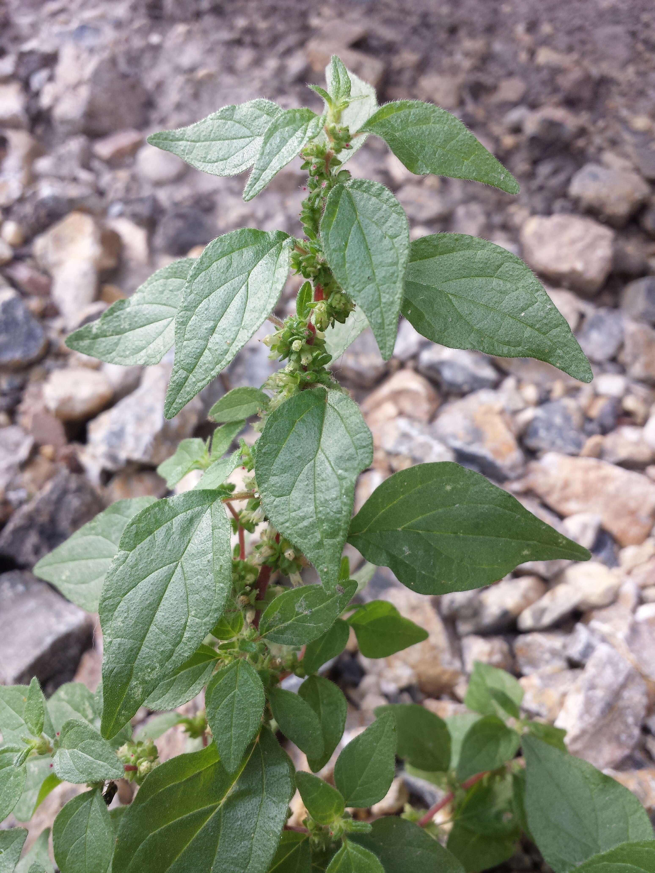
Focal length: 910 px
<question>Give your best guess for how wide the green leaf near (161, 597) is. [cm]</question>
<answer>2.1 cm</answer>
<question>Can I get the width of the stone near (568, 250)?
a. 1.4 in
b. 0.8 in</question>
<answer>a</answer>
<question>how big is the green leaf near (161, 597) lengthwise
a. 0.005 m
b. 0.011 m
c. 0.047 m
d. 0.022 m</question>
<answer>c</answer>
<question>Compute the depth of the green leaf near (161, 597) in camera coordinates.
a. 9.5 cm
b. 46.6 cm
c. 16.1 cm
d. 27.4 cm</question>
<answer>c</answer>
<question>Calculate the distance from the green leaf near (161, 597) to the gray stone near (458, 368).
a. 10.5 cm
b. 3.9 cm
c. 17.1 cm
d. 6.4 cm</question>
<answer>c</answer>
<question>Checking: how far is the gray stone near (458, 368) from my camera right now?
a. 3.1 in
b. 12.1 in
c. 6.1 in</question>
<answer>b</answer>
